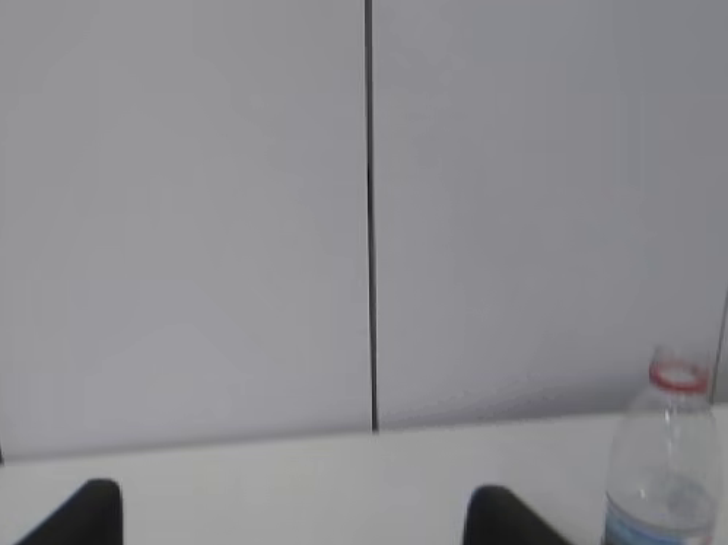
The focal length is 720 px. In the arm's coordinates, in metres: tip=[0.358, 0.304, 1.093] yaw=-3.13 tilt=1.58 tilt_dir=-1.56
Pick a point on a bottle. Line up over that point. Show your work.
Bottle: at (663, 496)
Going straight down, the gripper lands: below the image
Gap right in the image ≈ 0.200 m
Gap up in the image ≈ 0.257 m
Image right, in the arm's axes = (cos(yaw), sin(yaw)) = (cos(-3.13), sin(-3.13)) = (-1.000, -0.012)
Image up, in the arm's axes = (-sin(yaw), cos(yaw)) = (0.012, -1.000)
Move = gap right · image right + gap up · image up = 0.200 · (-1.000, -0.012) + 0.257 · (0.012, -1.000) = (-0.197, -0.259) m
Target = tip + move = (0.358, 0.304) + (-0.197, -0.259) = (0.161, 0.045) m
Distance to move = √((-0.197)² + (-0.259)²) = 0.325 m
Lined up already (within 0.02 m)? 0.325 ≥ 0.02, so no
